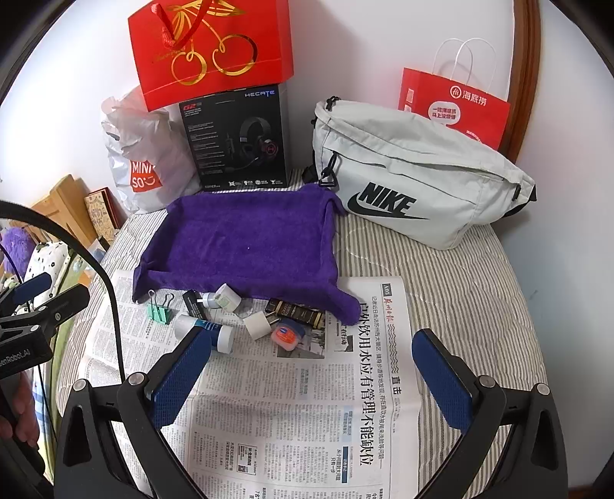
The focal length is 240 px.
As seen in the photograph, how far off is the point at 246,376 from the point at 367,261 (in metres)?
0.25

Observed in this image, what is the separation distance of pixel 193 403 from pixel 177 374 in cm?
23.0

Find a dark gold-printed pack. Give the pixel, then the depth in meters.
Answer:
[296,312], 0.308 meters

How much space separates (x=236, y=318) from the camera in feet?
1.03

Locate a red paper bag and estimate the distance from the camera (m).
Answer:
(453, 108), 0.320 m

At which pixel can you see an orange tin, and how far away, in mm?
[288, 335], 278 mm

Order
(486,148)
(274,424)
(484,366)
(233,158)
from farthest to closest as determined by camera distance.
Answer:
(233,158) → (486,148) → (484,366) → (274,424)

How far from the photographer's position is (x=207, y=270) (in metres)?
0.36

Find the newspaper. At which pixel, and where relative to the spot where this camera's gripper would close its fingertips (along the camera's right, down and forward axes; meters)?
(307, 403), offset (-0.006, 0.125, 0.105)

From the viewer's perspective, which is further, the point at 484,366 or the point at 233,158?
the point at 233,158

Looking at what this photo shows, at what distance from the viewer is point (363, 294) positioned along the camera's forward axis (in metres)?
0.33

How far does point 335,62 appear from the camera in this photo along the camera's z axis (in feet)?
1.18

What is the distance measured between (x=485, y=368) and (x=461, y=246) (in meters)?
0.24

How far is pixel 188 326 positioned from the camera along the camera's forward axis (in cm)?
25.7

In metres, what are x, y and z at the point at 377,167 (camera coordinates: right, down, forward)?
(0.106, -0.152, 0.351)

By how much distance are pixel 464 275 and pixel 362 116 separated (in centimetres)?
31.7

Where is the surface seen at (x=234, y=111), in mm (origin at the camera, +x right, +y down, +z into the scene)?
(-147, -284, 365)

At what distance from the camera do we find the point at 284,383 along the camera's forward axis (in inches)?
10.02

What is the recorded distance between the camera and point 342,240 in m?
0.40

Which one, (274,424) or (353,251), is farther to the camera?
(353,251)

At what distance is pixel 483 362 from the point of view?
0.25 m
